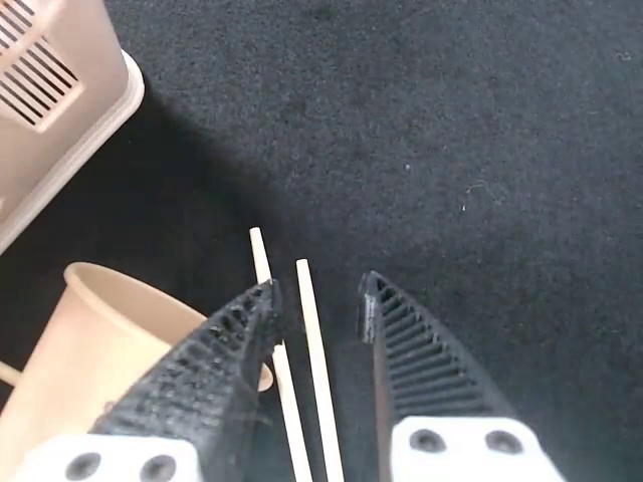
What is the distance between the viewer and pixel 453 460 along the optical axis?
0.07 meters

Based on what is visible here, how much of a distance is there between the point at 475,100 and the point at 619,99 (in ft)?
0.19

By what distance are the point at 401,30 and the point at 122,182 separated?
0.465 ft

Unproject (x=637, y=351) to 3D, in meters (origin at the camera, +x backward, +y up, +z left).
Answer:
(-0.168, -0.043, -0.118)

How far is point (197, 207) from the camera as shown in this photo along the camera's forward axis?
0.647ft

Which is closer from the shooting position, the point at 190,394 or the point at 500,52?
the point at 190,394

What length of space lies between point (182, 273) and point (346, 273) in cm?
6.9

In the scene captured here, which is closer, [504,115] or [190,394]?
[190,394]

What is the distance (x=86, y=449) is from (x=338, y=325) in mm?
114

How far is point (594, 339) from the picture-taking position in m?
0.17

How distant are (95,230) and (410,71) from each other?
15.4 centimetres

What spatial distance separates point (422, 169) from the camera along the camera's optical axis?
0.19 metres

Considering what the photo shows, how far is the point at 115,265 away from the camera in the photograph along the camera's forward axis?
19.5 centimetres

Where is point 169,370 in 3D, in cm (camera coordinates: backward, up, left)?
(-10.0, -3.0, 3.2)

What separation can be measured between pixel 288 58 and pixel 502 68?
0.307 feet

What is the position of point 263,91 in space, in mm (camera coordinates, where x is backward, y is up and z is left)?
(-206, 64, 23)

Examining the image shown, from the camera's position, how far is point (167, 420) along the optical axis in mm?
87

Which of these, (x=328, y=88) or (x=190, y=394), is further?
(x=328, y=88)

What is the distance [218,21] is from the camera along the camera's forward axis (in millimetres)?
217

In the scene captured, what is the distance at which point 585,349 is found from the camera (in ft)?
0.56

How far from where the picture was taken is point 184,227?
0.642 feet
